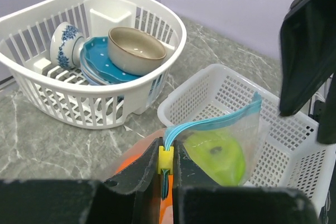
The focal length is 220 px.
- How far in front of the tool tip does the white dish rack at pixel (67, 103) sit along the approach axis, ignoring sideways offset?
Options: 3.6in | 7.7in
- 7.7in
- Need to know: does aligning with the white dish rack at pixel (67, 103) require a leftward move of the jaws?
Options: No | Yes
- Yes
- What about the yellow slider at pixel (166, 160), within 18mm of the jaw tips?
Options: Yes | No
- No
